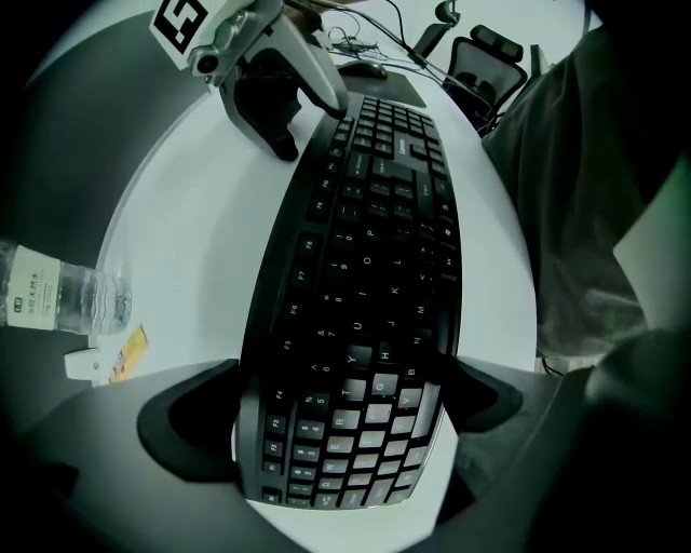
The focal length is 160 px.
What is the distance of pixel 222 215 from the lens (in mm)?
128

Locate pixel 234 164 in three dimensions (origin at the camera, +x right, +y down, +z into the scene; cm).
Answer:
(-12.6, -12.8, 14.2)

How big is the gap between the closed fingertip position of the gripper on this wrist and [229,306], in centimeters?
10.4

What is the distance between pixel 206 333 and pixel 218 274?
0.049 meters

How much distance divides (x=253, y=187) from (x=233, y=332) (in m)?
0.134

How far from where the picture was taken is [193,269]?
4.50 inches

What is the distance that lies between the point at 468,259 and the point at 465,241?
20 millimetres

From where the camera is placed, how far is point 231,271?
117mm

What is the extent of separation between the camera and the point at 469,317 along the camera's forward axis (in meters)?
0.124

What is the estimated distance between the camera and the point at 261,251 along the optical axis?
0.404ft

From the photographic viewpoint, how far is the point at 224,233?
0.406 feet

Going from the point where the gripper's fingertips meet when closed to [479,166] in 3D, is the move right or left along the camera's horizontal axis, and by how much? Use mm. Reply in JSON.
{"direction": "right", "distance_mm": 195}

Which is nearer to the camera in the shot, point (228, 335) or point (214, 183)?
point (228, 335)

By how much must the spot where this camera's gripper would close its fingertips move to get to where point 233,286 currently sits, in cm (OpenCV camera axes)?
(-9.7, -4.6, 0.5)

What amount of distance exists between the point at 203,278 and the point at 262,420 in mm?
119

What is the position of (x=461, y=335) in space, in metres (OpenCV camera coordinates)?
(0.100, 0.050, 0.120)

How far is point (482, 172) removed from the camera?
17.4 cm

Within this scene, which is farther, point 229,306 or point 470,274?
point 470,274

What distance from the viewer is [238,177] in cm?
13.8

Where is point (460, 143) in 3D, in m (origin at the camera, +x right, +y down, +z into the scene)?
(0.185, -0.218, 0.186)

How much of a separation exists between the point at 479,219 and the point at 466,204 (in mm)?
23

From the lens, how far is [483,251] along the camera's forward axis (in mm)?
141

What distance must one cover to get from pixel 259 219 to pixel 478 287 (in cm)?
21.2
